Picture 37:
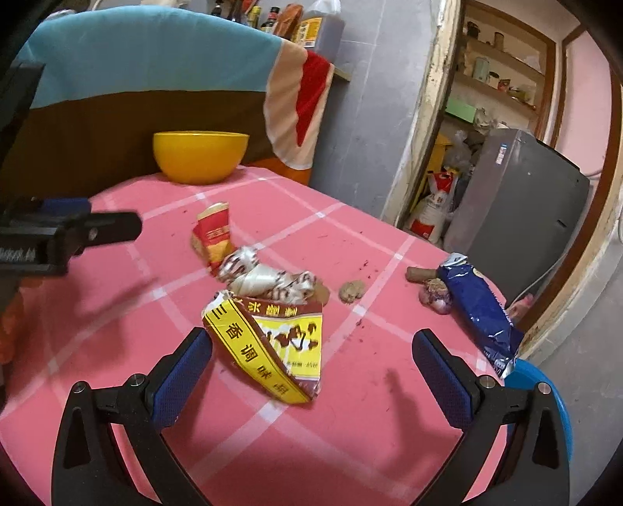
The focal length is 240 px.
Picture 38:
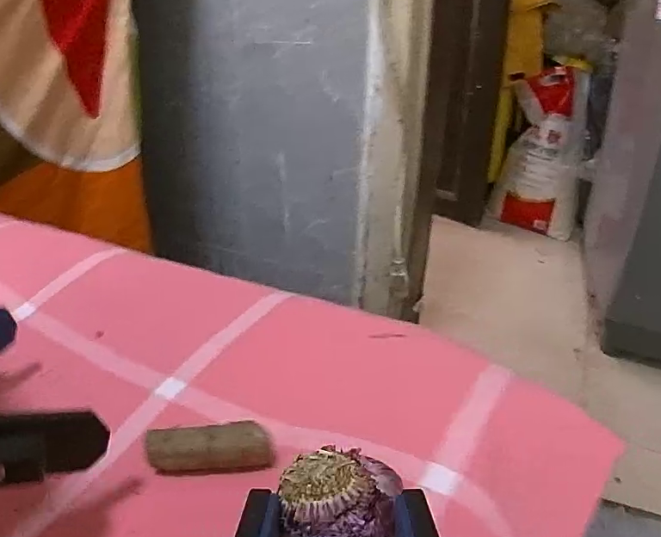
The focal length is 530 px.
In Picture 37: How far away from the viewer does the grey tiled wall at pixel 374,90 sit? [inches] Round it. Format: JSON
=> {"result_in": 20}
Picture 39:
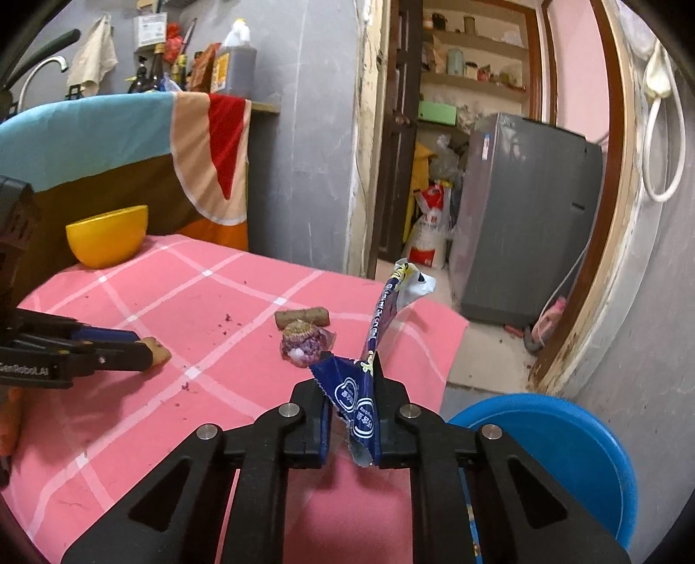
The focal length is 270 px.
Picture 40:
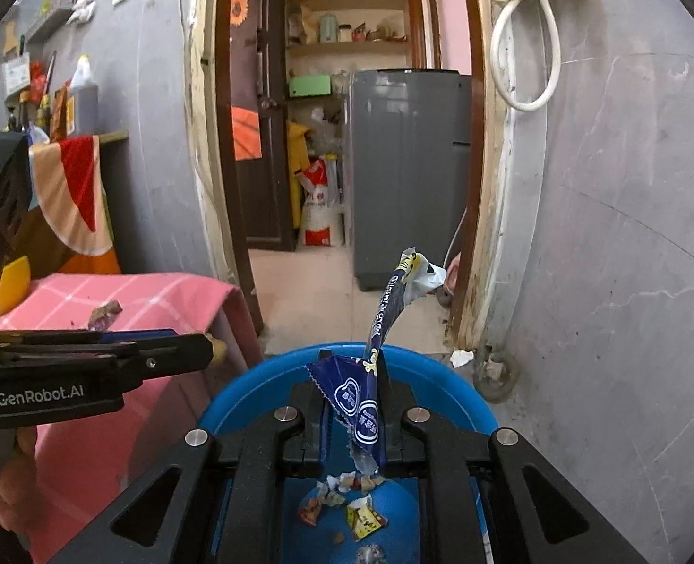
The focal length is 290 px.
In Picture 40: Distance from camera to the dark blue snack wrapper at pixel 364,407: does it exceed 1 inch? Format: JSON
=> {"result": true}
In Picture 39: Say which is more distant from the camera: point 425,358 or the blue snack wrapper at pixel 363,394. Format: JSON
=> {"result": "point 425,358"}
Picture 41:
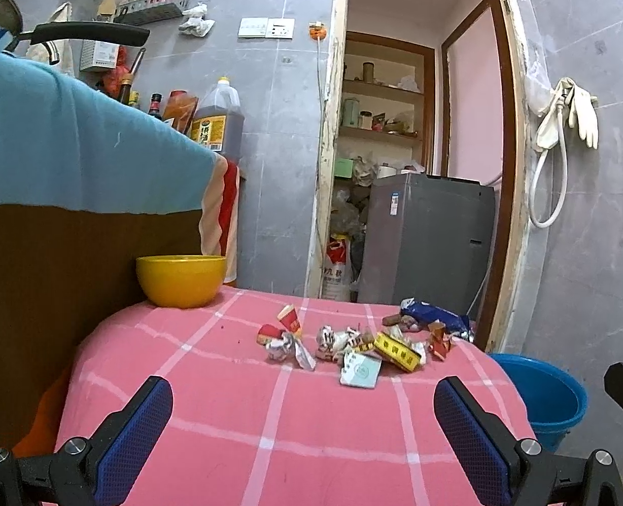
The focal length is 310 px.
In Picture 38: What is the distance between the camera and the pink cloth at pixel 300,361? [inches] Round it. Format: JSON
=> {"result_in": 8}
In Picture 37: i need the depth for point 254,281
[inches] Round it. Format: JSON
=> {"result_in": 6}
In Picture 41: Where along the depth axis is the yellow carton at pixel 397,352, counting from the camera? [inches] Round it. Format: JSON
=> {"result_in": 11}
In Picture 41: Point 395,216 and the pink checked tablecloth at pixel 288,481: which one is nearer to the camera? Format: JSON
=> {"result": "pink checked tablecloth at pixel 288,481"}
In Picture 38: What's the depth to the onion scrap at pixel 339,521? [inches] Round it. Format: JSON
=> {"result_in": 4}
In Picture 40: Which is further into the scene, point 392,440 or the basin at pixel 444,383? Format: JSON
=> {"result": "basin at pixel 444,383"}
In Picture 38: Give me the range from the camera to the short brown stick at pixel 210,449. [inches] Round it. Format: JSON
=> {"result_in": 6}
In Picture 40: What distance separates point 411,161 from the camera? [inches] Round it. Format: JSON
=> {"result_in": 37}
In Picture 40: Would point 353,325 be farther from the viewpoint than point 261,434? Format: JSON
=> {"result": true}
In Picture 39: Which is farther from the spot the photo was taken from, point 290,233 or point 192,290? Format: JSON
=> {"result": "point 290,233"}
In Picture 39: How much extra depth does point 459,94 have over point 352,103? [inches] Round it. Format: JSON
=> {"result_in": 32}
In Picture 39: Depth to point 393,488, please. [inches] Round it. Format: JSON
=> {"result_in": 4}
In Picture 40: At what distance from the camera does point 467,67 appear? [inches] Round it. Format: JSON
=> {"result_in": 36}
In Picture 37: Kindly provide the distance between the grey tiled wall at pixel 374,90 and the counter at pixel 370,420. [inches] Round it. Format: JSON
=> {"result_in": 27}
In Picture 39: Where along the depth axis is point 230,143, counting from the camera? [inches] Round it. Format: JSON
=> {"result_in": 18}
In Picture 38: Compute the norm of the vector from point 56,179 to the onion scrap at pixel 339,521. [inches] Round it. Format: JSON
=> {"result_in": 18}
